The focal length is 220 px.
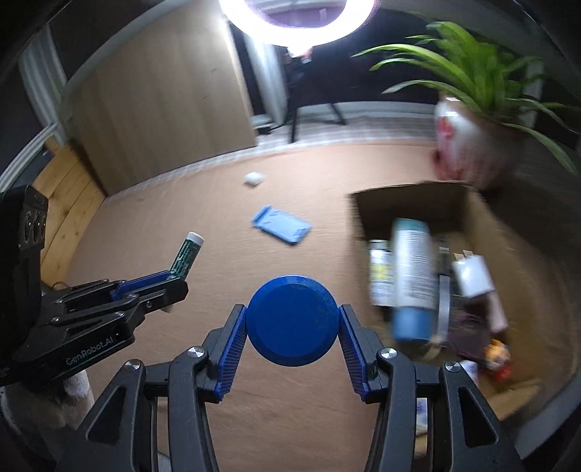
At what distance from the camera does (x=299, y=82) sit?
14.14 inches

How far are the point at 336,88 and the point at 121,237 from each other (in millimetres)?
645

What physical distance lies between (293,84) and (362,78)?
22.6 centimetres

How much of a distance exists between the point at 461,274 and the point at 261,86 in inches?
21.91

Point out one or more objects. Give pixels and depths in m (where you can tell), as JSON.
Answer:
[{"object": "open cardboard box", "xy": [476, 210], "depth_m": 0.202}, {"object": "ring light", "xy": [296, 21]}, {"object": "round blue tin", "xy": [293, 320], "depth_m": 0.110}, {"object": "light blue flat case", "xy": [281, 225], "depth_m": 0.307}, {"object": "light blue tube", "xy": [414, 279], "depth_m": 0.194}, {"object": "potted plant", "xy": [472, 145]}]

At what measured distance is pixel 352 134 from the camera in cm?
42.9

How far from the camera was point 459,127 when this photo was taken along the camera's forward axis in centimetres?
20.1

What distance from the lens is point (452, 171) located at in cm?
27.5

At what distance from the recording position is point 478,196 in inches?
7.65

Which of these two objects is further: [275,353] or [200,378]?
[275,353]

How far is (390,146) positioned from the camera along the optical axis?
0.378 m

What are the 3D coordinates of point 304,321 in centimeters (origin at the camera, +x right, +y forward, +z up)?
(0.7, 11.0, -3.5)

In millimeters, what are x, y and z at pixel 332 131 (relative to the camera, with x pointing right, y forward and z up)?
(93, 450, 274)

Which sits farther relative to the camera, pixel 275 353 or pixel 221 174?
pixel 221 174

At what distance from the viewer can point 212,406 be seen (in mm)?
191

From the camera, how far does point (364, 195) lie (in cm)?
23.3

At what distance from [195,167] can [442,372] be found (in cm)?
56.3

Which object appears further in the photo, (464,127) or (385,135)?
(385,135)
